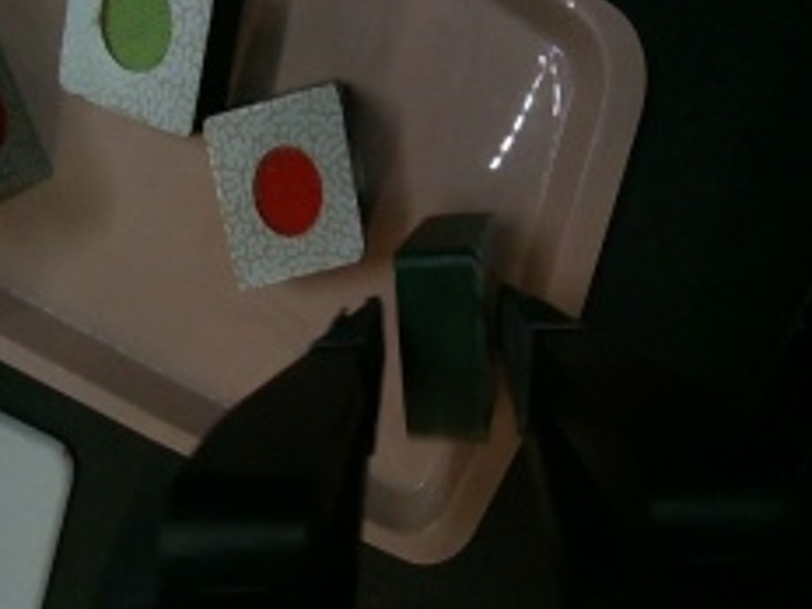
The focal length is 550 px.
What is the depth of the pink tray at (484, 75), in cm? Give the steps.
Real size ≈ 18.2 cm
Edge pixels: (40, 129), (631, 129)
Size in pixels = 631 - 40 = 591 px
Depth = focal length · real size / size in pixels = 550 · 18.2 / 591 = 16.9 cm
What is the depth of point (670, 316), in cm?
18.0
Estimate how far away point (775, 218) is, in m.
0.173
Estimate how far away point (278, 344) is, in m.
0.185
